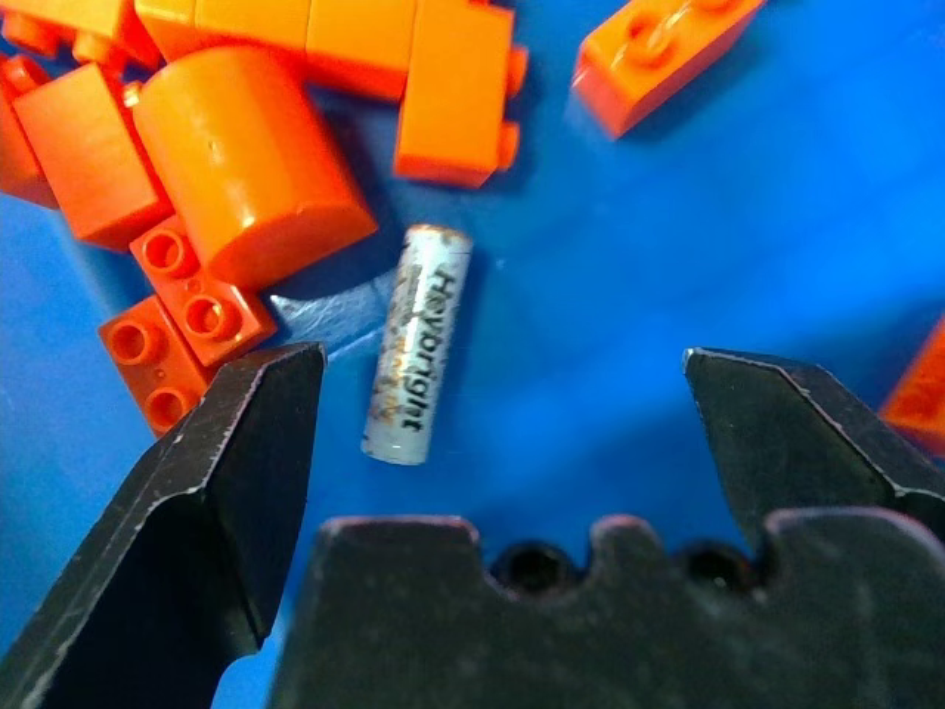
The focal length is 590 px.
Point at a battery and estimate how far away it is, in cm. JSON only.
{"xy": [417, 344], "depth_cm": 10.8}
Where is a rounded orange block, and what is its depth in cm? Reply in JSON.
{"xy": [254, 148], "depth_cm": 9.4}
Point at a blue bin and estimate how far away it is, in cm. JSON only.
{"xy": [709, 222], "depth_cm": 12.1}
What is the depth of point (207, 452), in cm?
6.3
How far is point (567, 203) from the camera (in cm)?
12.1
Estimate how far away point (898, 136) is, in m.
0.120
